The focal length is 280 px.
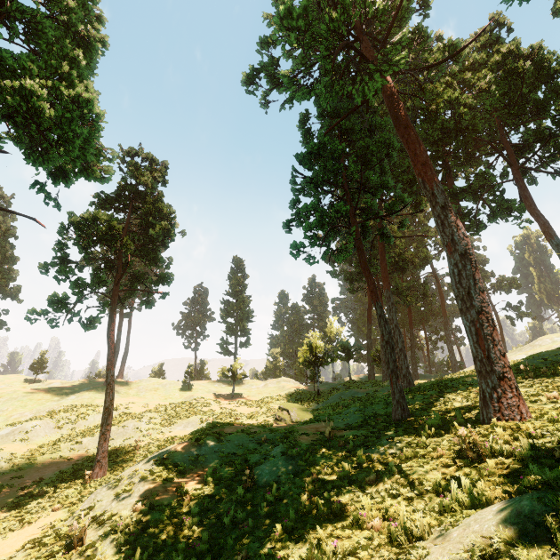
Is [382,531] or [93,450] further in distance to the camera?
[93,450]

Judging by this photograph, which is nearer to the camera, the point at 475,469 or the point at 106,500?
the point at 475,469

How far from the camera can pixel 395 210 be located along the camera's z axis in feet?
59.5

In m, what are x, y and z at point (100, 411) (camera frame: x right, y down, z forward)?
(-18.44, 13.45, 29.21)

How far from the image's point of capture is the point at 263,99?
23.9 meters

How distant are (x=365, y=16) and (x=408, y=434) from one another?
20299mm

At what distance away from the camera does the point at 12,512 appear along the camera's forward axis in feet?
44.6

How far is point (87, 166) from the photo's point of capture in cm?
1289

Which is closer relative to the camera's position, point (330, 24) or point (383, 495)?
point (383, 495)

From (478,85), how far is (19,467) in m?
44.7

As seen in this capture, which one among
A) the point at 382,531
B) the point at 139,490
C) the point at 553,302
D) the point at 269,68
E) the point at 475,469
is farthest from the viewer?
the point at 553,302

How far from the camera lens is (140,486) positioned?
36.7ft

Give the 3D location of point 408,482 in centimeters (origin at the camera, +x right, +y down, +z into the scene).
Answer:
(354, 557, 781)

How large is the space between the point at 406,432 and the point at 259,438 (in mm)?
7771

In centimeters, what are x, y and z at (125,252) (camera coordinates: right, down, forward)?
(-1084, -190, 2004)

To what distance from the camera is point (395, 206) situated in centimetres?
1795

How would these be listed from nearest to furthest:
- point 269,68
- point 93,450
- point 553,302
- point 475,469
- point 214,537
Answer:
point 475,469, point 214,537, point 269,68, point 93,450, point 553,302

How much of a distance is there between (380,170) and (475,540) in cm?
2105

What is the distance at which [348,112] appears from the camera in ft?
60.3

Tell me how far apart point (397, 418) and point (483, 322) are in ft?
19.4

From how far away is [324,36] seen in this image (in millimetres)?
13583

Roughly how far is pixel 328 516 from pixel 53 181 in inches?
736

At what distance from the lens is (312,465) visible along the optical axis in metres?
11.1
